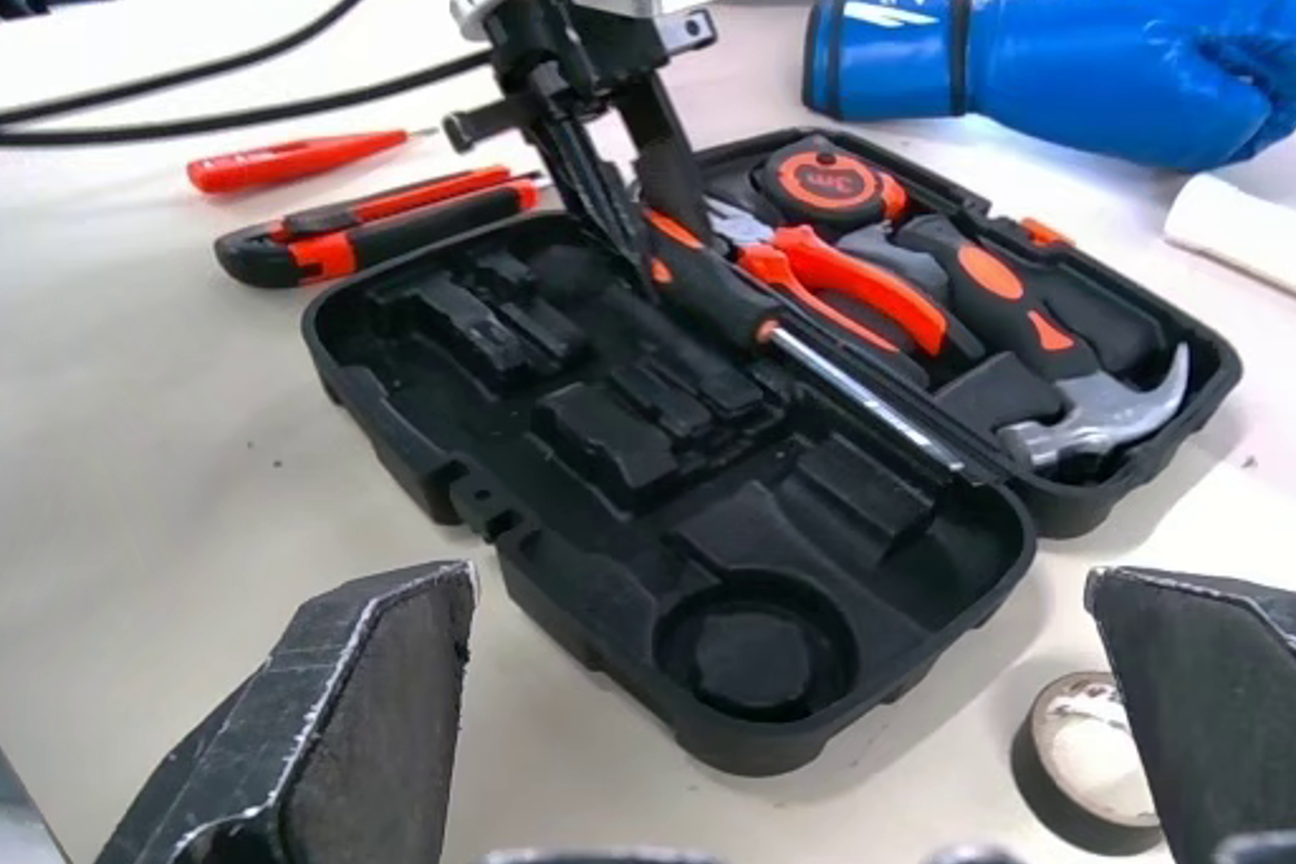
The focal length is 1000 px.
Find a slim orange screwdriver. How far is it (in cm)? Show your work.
Location: (306, 155)
Opposite edges: (189, 182), (407, 140)
Span in the image = sqrt((407 - 189)^2 + (182 - 140)^2) = 222 px
Physical span ≈ 10.1 cm
Distance from the camera = focal length * physical span / span in the image = 1000 * 10.1 / 222 = 45.5 cm
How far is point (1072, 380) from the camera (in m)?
0.363
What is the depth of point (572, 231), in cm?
39.7
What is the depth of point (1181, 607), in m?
0.084
